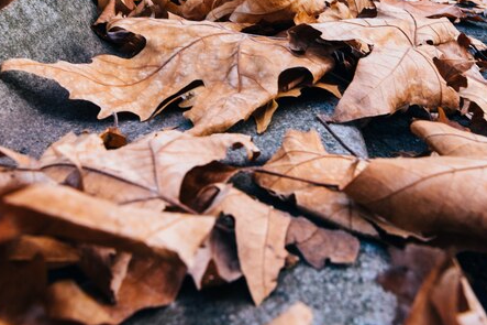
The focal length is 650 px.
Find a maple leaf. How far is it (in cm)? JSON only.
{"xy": [183, 68], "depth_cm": 37.1}
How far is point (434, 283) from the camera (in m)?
0.225
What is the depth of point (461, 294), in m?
0.223
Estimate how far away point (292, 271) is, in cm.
26.3
